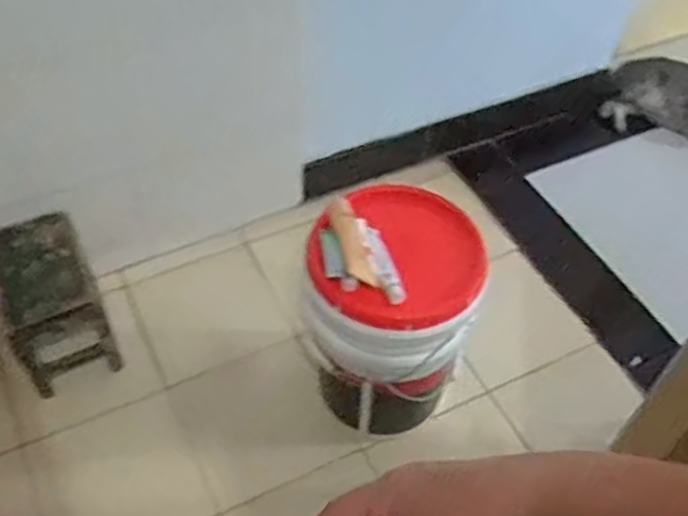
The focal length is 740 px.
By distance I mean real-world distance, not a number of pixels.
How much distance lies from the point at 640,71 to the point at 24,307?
1.646 metres

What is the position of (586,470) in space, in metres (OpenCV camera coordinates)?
(0.126, 0.110, 0.380)

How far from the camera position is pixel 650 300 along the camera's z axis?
8.468ft

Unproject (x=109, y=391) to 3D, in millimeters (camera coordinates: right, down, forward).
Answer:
(-502, 285, 1564)

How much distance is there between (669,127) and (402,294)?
126.5cm

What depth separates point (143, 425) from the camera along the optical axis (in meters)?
1.469

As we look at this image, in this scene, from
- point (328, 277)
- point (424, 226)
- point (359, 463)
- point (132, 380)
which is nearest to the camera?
point (328, 277)

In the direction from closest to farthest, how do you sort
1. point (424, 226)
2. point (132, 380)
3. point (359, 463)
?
point (424, 226) → point (359, 463) → point (132, 380)

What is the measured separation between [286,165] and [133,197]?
0.357 m

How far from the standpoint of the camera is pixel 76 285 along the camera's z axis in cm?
140.4

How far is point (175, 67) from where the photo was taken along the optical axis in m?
1.532

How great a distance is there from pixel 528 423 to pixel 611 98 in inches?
39.90

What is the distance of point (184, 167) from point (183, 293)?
30.0 centimetres

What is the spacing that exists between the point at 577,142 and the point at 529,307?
0.795 m

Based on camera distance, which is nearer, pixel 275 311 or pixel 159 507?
pixel 159 507

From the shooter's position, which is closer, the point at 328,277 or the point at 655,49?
the point at 328,277

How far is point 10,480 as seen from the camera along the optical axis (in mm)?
1369

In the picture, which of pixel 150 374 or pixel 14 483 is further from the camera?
pixel 150 374

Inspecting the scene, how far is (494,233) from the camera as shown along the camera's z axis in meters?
1.932

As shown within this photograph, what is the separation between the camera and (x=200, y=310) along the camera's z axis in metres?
1.592

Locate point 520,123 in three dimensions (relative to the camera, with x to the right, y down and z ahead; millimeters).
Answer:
(511, -388, 2161)

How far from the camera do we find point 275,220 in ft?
5.857

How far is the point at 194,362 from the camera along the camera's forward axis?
159.7 centimetres
